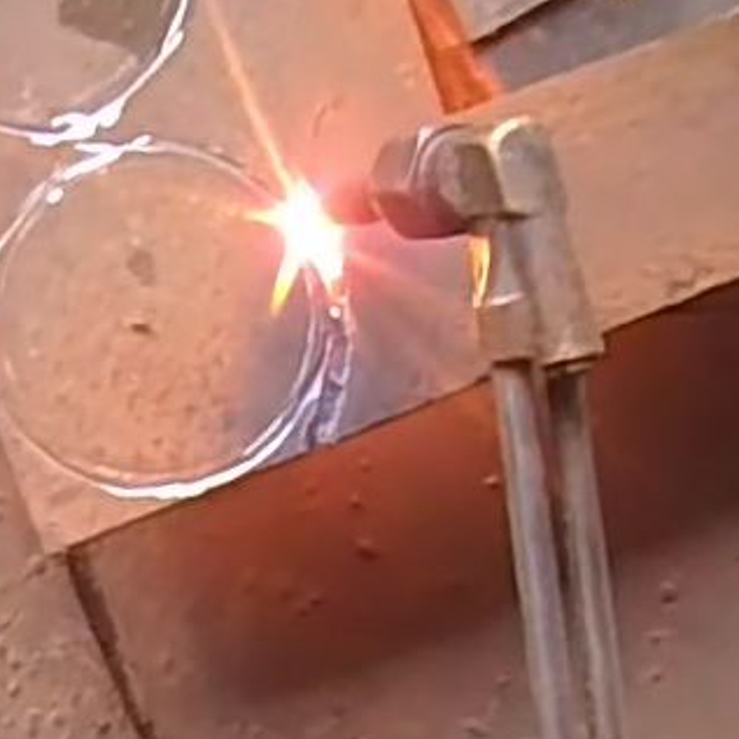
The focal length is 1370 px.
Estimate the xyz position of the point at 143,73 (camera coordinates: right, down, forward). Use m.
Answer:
(-0.061, -0.079, 0.361)

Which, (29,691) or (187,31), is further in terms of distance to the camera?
(29,691)

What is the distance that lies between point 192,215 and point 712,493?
21.8cm

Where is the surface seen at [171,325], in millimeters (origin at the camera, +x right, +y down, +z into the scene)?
(-53, -12, 366)

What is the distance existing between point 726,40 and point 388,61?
101mm

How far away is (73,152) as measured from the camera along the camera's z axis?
358 millimetres

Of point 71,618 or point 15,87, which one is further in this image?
point 71,618

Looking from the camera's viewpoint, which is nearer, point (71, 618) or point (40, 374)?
point (40, 374)

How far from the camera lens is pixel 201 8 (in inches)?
14.31

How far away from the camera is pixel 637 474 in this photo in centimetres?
47.5

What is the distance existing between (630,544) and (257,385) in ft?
0.553

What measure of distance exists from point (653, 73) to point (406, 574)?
0.583ft

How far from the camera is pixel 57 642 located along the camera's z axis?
421mm

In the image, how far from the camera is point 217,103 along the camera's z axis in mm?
366

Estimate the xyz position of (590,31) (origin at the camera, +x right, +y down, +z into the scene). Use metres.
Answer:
(0.065, -0.100, 0.405)

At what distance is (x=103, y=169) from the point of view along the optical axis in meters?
0.360

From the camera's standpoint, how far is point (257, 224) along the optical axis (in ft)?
1.214

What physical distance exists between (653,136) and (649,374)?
0.105 metres

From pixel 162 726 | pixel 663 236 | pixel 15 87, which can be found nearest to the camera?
pixel 15 87

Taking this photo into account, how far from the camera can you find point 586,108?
1.269 ft

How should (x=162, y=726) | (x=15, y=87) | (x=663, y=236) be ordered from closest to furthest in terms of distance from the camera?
1. (x=15, y=87)
2. (x=663, y=236)
3. (x=162, y=726)

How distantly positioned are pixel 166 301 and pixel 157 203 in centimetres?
2.6

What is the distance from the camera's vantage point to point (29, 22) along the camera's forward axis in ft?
1.159
